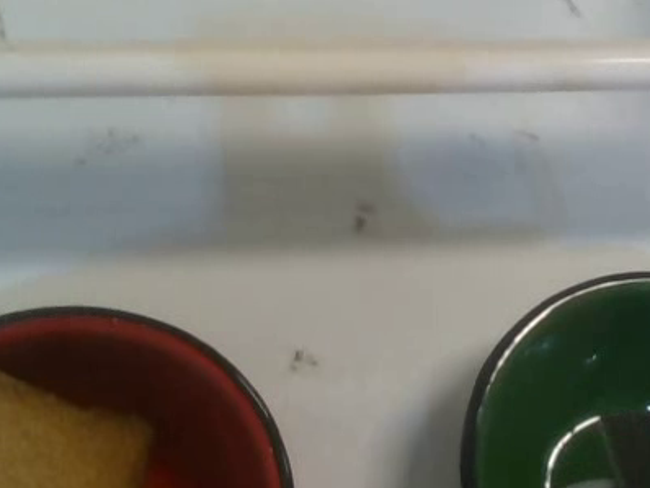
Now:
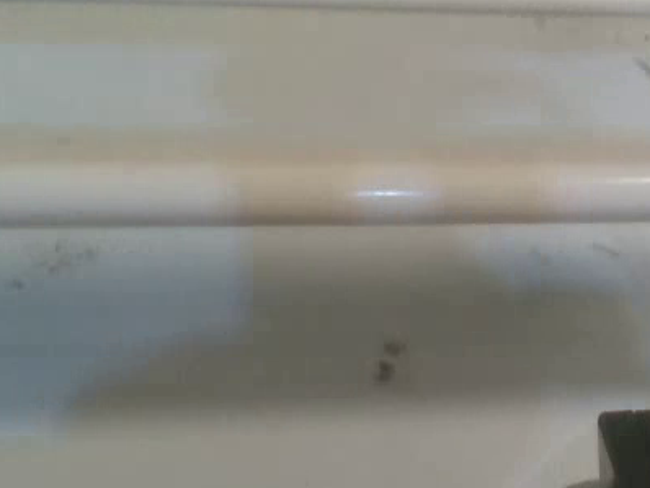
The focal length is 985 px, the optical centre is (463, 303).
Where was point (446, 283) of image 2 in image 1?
[405, 160]
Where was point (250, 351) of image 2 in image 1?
[259, 210]
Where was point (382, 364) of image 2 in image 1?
[358, 218]
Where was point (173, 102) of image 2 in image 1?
[191, 24]
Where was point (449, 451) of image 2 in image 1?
[409, 280]
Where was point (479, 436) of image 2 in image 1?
[431, 270]
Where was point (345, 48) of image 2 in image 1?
out of view
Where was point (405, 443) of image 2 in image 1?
[376, 274]
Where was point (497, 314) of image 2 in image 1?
[444, 182]
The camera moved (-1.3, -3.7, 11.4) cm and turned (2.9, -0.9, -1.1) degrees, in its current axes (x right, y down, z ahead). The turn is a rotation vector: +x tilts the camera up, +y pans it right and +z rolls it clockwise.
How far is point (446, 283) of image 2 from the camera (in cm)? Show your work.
Match in image 1: (405, 160)
Lens distortion: small
With the camera's turn undone = (405, 160) rotated by (-2.9, 0.9, 1.1) degrees = (423, 210)
Disparity in y = 210 - 283 = -73 px
Pixels from centre = 210 - 303 = -93 px
Depth = (focal length · move down - pixels from centre · move ahead) / disparity = (985 · (-3.7) - (-93) · 11.4) / (-73) = (-3644.5 - (-1060.2)) / (-73) = -2584.3 / (-73) = 35.4 cm
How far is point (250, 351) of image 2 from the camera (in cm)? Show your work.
Match in image 1: (259, 210)
Lens distortion: small
With the camera's turn undone = (259, 210) rotated by (-2.9, 0.9, 1.1) degrees = (277, 257)
Disparity in y = 257 - 351 = -94 px
Pixels from centre = 257 - 303 = -46 px
Depth = (focal length · move down - pixels from centre · move ahead) / disparity = (985 · (-3.7) - (-46) · 11.4) / (-94) = (-3644.5 - (-524.4)) / (-94) = -3120.1 / (-94) = 33.2 cm
